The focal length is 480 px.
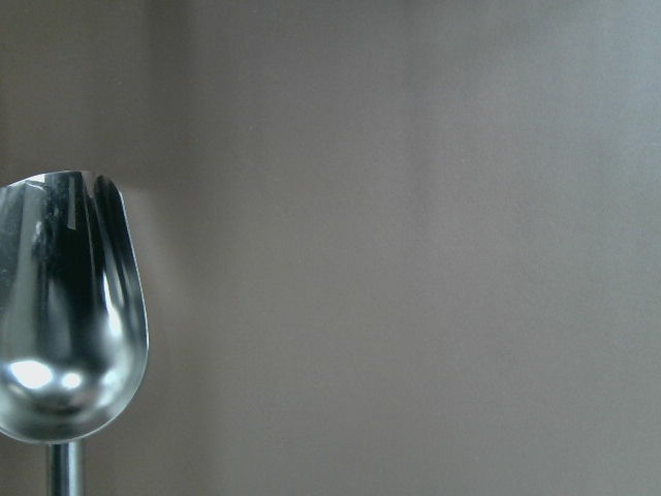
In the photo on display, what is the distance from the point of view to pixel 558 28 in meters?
0.291

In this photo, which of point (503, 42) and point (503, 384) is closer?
point (503, 42)

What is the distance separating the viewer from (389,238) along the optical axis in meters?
0.299

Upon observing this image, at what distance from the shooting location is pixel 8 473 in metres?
0.298

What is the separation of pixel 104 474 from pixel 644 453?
361mm

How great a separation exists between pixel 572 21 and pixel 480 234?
0.462 ft

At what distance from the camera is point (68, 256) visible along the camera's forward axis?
266 mm

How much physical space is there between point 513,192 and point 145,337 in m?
0.238

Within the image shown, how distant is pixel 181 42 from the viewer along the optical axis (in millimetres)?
278

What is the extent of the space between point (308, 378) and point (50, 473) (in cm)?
15.0

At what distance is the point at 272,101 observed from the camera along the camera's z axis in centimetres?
28.5

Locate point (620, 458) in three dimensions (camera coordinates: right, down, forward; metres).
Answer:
(0.198, 0.146, 0.326)

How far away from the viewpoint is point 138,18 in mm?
274

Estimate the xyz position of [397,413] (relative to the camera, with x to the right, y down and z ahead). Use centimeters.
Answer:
(4.3, 10.9, 31.2)

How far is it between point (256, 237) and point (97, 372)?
116 mm

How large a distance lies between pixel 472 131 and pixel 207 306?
0.644ft

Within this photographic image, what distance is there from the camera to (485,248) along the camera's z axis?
0.996ft

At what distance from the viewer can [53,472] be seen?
25.4 centimetres

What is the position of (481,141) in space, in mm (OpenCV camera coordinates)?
(93, -65, 296)

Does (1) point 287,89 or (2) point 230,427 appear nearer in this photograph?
(1) point 287,89
